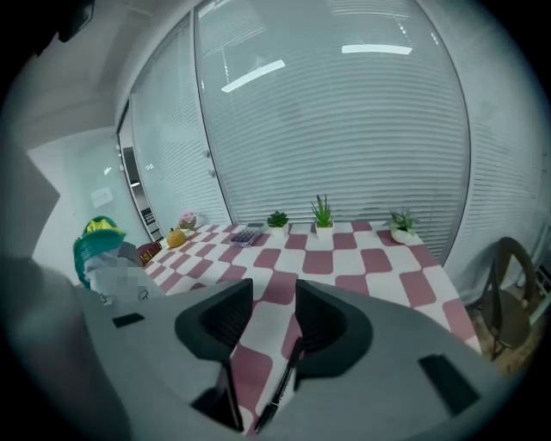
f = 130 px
Operator: Ranking the point at (267, 182) and the point at (263, 334) by distance from the camera, which comes out farther?
Robot: The point at (267, 182).
Operator: Give me the depth of the table seen at (379, 259). (in millimetres)
Robot: ~253 millimetres.
Operator: Find how much deeper the point at (317, 207) is than the point at (318, 243) in this image. (in millimetres)
Robot: ~121 millimetres.
Operator: For this image, is the camera closer to the point at (270, 272) or not, when compared with the point at (250, 220)? (yes/no)
Robot: Yes.
Operator: Is the point at (250, 323) less than 100 millimetres away from where the picture was taken? (yes/no)
Robot: No.
Operator: How far does the table seen at (379, 259) sit from the point at (250, 220), in millimetres?
Robot: ~543 millimetres.
